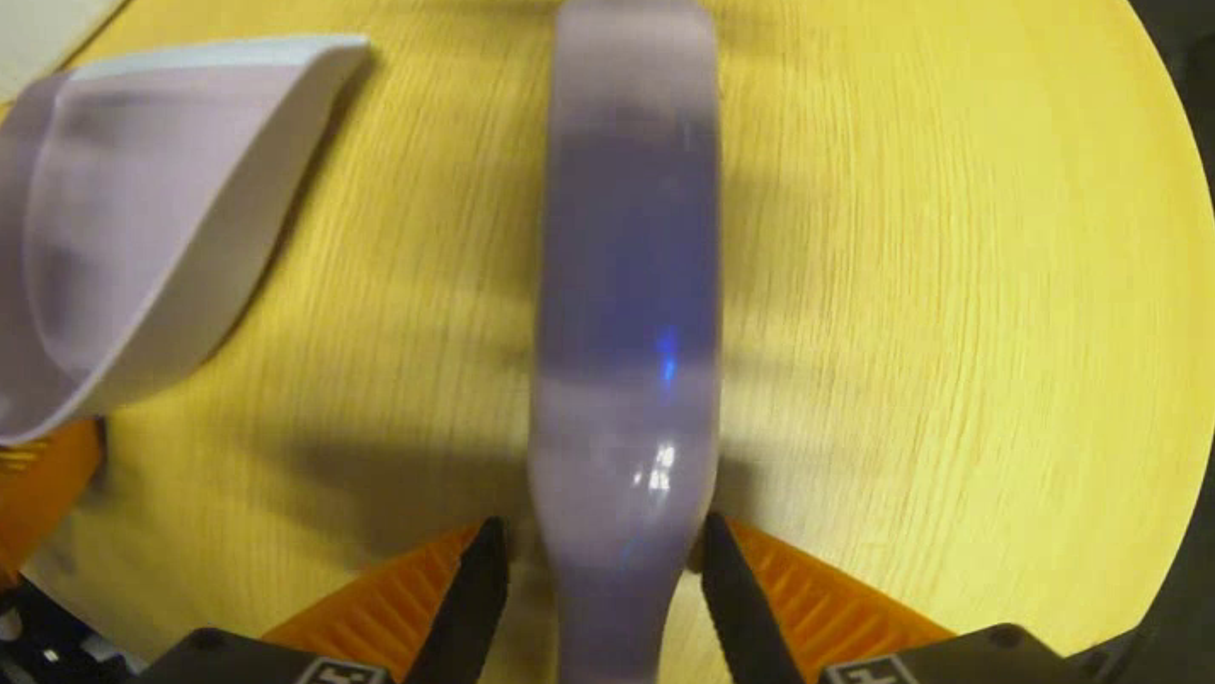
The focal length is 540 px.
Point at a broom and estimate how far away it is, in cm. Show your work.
Position in the image: (625, 261)
Endpoints: (530, 440), (716, 451)
Span in pixels = √((716 - 530)² + (451 - 440)²) = 186 px
Physical span ≈ 3.9 cm
Distance from the camera = focal length × physical span / span in pixels = 540 × 3.9 / 186 = 11.3 cm
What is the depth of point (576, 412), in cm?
10.8
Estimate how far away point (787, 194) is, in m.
0.144
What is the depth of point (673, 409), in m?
0.107
